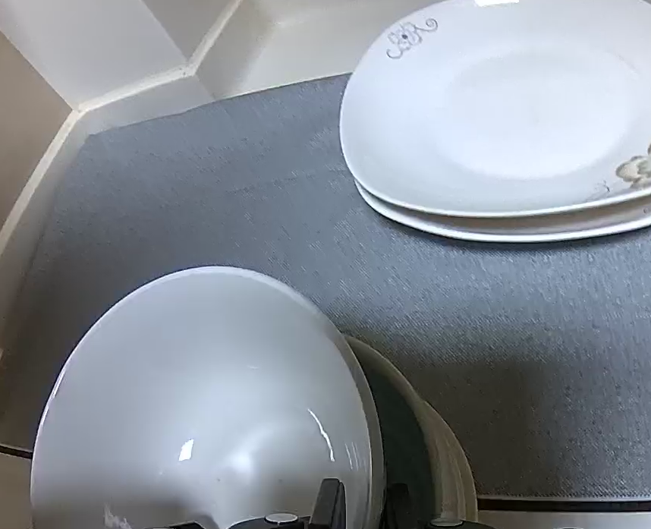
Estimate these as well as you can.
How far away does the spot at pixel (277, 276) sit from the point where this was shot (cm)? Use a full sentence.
Seen from the camera, the spot at pixel (277, 276) lies at a depth of 33.3 centimeters.
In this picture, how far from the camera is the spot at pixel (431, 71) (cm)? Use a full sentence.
The spot at pixel (431, 71) sits 34.6 centimeters from the camera.
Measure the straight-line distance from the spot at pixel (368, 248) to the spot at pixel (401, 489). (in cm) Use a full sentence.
The distance of the spot at pixel (368, 248) from the spot at pixel (401, 489) is about 20.7 centimeters.
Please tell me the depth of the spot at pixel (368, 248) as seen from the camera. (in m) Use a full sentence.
The z-distance from the camera to the spot at pixel (368, 248) is 0.316 meters.
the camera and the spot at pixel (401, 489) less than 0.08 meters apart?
Nope
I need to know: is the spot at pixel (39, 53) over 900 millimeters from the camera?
Nope
